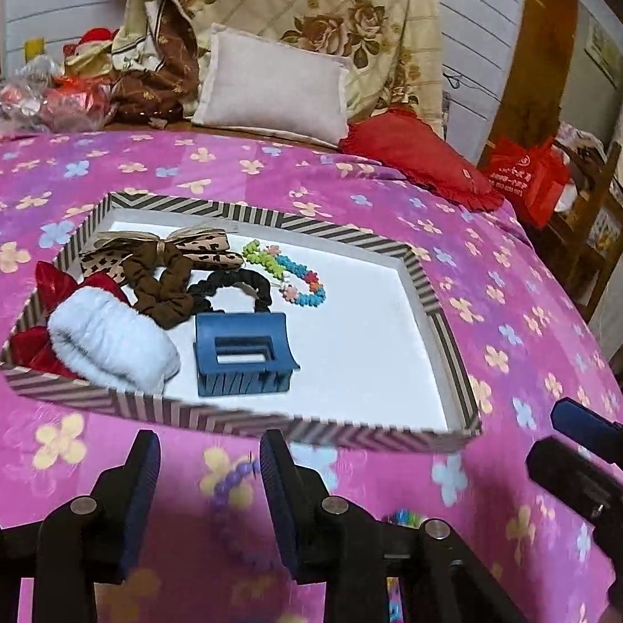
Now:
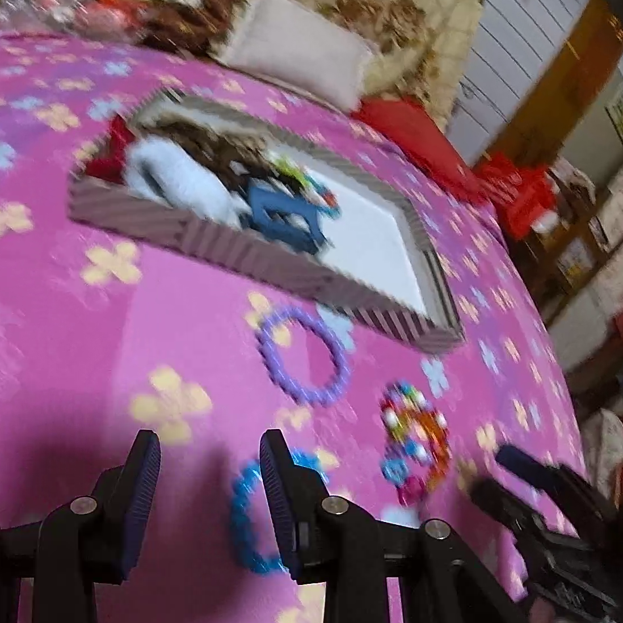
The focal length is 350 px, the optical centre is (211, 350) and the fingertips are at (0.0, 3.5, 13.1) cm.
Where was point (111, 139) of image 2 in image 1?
[40, 294]
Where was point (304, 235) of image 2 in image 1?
[263, 368]
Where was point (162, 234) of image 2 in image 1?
[99, 405]
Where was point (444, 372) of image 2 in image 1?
[463, 467]
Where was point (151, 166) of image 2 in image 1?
[69, 335]
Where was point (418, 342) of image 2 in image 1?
[424, 449]
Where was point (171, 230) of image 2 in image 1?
[104, 403]
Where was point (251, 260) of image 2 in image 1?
[195, 419]
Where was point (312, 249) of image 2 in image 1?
[275, 385]
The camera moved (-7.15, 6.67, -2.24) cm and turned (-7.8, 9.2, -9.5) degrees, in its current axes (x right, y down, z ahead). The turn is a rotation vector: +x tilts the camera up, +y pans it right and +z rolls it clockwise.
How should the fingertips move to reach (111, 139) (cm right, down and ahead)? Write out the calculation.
In image 1: (40, 294)
Lens distortion: large, but it has little effect on this depth
Without the rotation = (40, 294) rotated by (7.8, -9.2, 9.5) degrees = (-27, 199)
Parallax in x = -27 - 111 = -138 px
Pixels from centre = -27 - 211 = -238 px
Depth = (focal length * move right - pixels from centre * move ahead) / parallax = (350 * (-7.15) - (-238) * (-2.24)) / (-138) = (-2502.5 - 533.12) / (-138) = -3035.62 / (-138) = 22.0 cm
Right of the camera ≈ -7.5 cm
Down from the camera ≈ -15.8 cm
Offset = (right, down, depth) - fingertips = (-7.5, -15.8, 22.0) - (0.0, 3.5, 13.1) = (-7.5, -19.3, 8.9) cm
Would the fingertips close on that exact spot? no
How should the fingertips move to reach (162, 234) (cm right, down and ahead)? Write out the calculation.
In image 1: (99, 405)
Lens distortion: small
Without the rotation = (99, 405) rotated by (7.8, -9.2, 9.5) degrees = (30, 334)
Parallax in x = 30 - 162 = -132 px
Pixels from centre = 30 - 211 = -181 px
Depth = (focal length * move right - pixels from centre * move ahead) / parallax = (350 * (-7.15) - (-181) * (-2.24)) / (-132) = (-2502.5 - 405.44) / (-132) = -2907.94 / (-132) = 22.0 cm
Right of the camera ≈ -3.2 cm
Down from the camera ≈ -7.7 cm
Offset = (right, down, depth) - fingertips = (-3.2, -7.7, 22.0) - (0.0, 3.5, 13.1) = (-3.2, -11.2, 8.9) cm
Would the fingertips close on that exact spot? no
